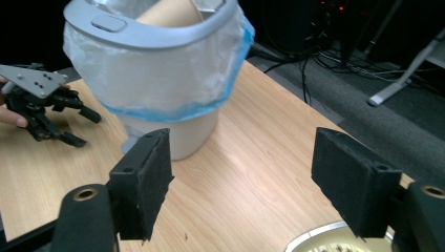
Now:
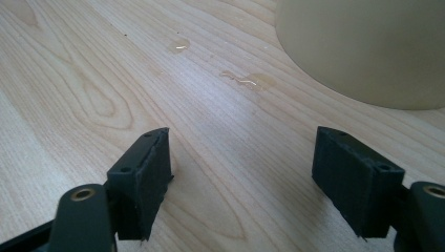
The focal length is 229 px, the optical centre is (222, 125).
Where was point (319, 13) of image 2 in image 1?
out of view
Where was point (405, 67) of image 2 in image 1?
out of view
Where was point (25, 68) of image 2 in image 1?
out of view
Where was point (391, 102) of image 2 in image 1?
out of view
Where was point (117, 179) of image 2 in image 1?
on the gripper
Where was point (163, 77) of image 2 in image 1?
out of view
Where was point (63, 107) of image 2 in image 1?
out of view
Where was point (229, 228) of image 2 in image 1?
out of view
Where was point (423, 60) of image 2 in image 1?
out of view
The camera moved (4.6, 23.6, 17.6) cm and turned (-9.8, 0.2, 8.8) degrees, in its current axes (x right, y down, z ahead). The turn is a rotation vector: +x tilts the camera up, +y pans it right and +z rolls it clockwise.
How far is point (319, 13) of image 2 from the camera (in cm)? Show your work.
Match in image 1: out of view, so can't triangulate
Depth by eye ≈ 11.0 cm
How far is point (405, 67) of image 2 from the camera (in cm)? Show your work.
Match in image 1: out of view, so can't triangulate
Depth by eye ≈ 10.2 cm
